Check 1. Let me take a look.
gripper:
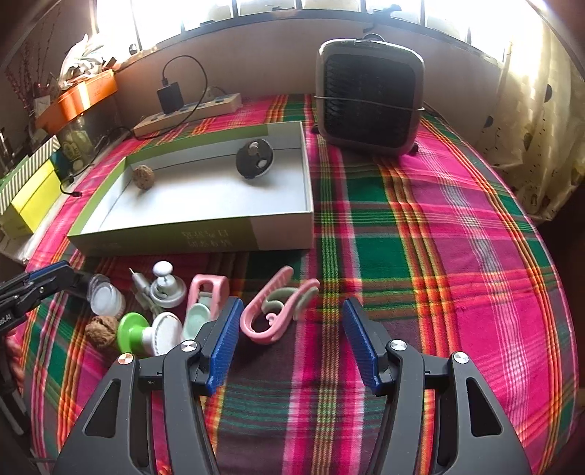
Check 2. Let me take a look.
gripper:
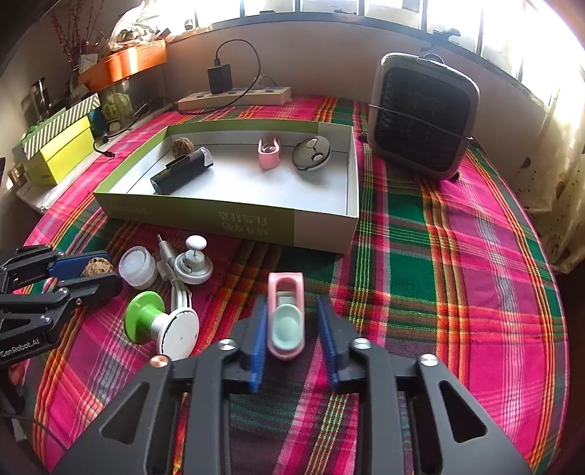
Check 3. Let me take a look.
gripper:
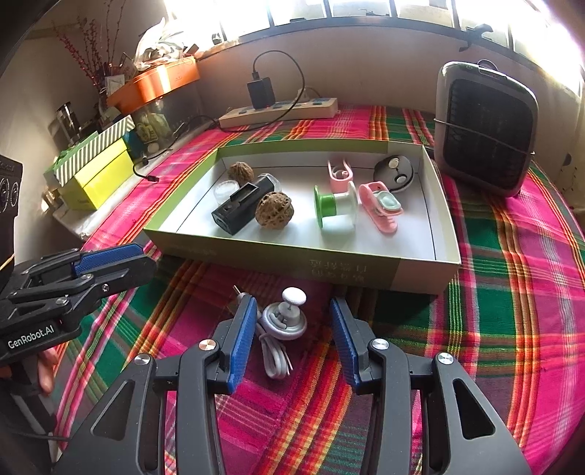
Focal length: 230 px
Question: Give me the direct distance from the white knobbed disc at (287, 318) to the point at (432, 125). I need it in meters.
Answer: 0.415 metres

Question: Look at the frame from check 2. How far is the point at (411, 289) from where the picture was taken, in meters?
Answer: 0.133 metres

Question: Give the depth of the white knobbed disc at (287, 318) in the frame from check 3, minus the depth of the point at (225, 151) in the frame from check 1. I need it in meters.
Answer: -0.123 metres

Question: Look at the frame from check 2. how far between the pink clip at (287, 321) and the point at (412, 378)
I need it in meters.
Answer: 0.066 metres

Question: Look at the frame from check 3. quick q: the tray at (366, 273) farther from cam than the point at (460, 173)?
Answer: No

